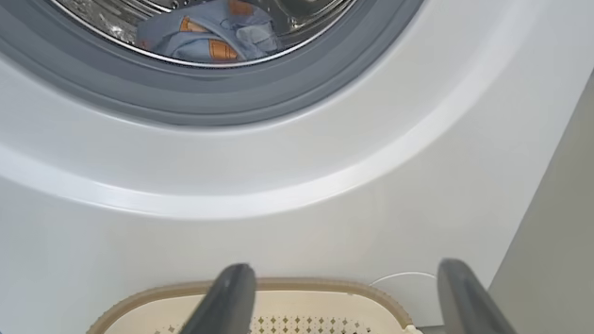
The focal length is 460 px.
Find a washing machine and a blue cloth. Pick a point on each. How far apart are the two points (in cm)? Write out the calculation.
Washing machine: pixel (54, 167), depth ≈ 33.3 cm
Blue cloth: pixel (218, 30), depth ≈ 40.7 cm
Gap across the image ≈ 16.0 cm
Depth gap = 40.7 − 33.3 = 7.4 cm
Total distance = √(gap across the image² + depth gap²) = √(16.0² + 7.4²) = 17.6 cm
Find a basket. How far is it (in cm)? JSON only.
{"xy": [339, 313], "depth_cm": 45.3}
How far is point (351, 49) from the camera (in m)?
0.315
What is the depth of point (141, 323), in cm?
40.6
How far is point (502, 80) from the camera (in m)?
0.330
